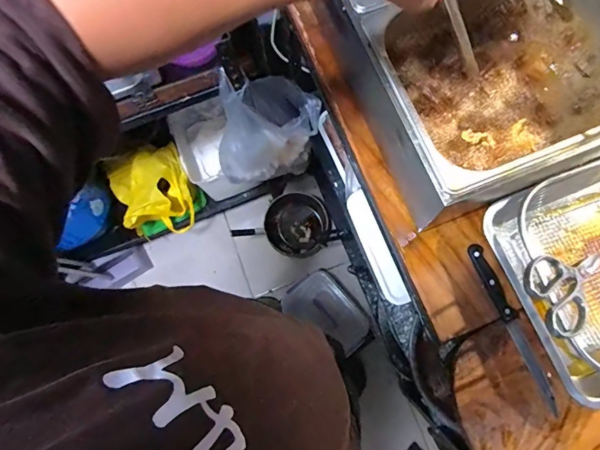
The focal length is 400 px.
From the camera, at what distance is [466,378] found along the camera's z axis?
54.1cm

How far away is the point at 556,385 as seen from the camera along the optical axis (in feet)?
1.723

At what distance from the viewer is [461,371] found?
1.786 ft

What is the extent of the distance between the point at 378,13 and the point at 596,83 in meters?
0.315

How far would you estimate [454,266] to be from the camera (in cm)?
58.4

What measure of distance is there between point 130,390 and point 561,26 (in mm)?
688

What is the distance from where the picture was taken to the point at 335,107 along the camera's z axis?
2.219 feet

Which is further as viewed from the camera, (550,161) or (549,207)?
(549,207)

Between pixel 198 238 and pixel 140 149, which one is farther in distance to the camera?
pixel 198 238

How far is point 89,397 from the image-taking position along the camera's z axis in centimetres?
22.8

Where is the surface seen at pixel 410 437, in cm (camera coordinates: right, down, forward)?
(39.7, 76.0, 139.9)

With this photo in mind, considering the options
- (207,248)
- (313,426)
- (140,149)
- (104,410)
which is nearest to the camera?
(104,410)

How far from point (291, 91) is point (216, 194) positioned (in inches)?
20.35

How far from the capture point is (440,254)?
0.591 metres

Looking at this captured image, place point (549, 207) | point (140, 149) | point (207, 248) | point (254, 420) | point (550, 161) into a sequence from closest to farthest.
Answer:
point (254, 420) < point (550, 161) < point (549, 207) < point (140, 149) < point (207, 248)

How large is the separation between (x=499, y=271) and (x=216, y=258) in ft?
3.789

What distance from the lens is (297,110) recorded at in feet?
3.300

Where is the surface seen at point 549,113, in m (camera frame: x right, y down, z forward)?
(0.335, -0.149, 0.514)

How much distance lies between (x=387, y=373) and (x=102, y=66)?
53.75 inches

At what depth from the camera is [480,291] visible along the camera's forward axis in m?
0.567

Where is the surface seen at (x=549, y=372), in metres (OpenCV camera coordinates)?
(0.346, 0.204, 0.530)

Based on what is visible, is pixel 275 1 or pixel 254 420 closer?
pixel 275 1

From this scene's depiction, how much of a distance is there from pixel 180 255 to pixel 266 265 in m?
0.330
